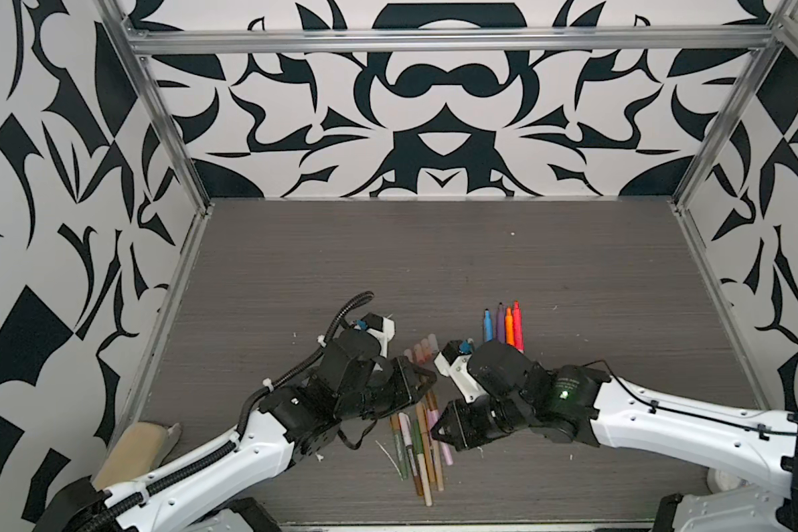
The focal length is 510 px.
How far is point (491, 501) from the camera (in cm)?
81.0
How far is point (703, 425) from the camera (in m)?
0.487
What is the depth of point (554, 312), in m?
1.036
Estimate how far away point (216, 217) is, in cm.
122.5
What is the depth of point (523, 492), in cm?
81.6
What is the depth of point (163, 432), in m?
0.841
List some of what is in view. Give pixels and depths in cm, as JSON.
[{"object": "green cap beige pen", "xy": [415, 431], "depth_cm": 86.4}]
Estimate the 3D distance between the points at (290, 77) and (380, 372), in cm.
64.2
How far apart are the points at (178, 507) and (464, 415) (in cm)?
35.6
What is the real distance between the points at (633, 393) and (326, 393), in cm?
35.2
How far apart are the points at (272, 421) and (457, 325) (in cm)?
50.2
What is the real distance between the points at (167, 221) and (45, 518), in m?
0.796
